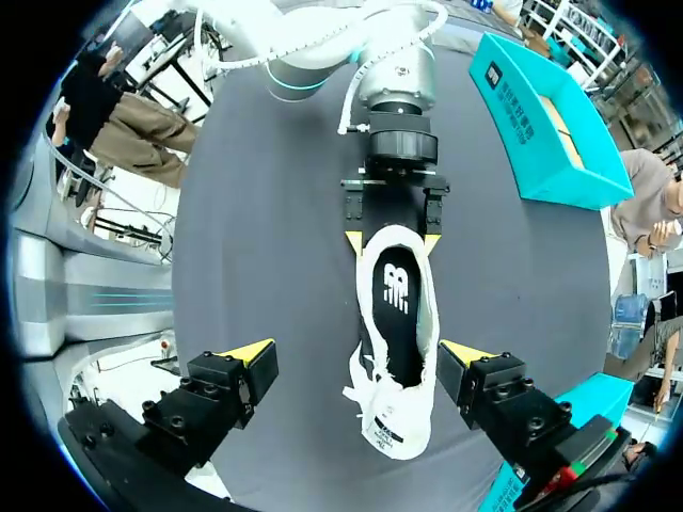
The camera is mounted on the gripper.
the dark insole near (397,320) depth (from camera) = 0.264 metres.
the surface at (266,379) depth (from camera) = 0.092 metres.
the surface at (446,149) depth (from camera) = 0.326 metres.
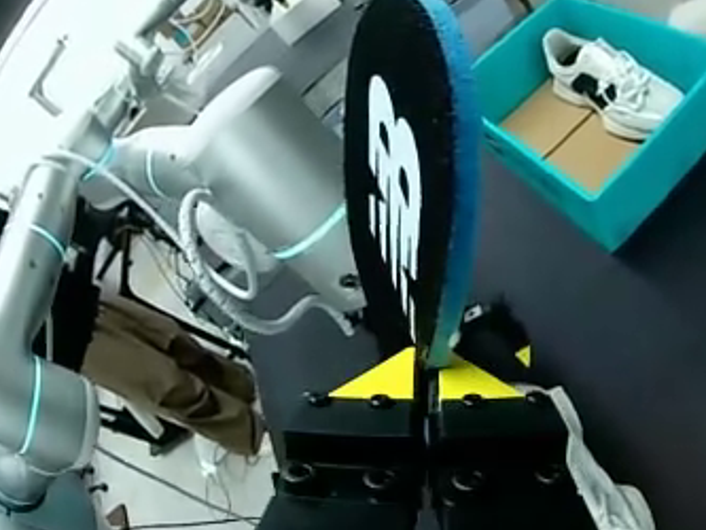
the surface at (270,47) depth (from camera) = 2.005 metres.
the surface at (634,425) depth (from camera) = 0.427 metres.
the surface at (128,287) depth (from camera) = 1.826 metres.
